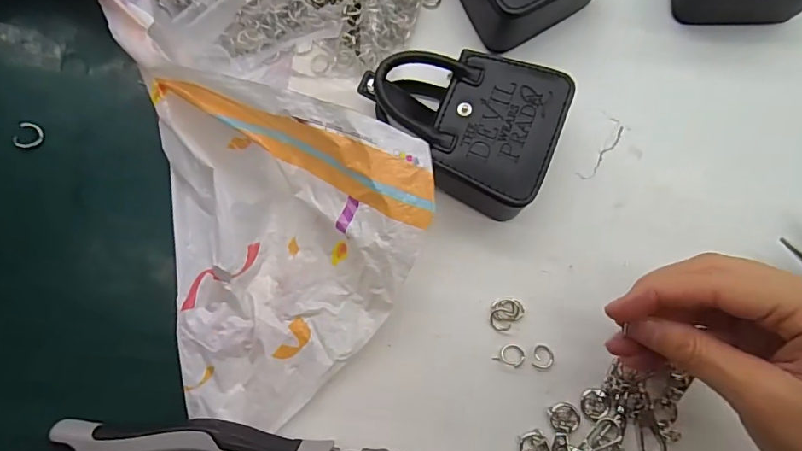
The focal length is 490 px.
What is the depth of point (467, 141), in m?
0.243
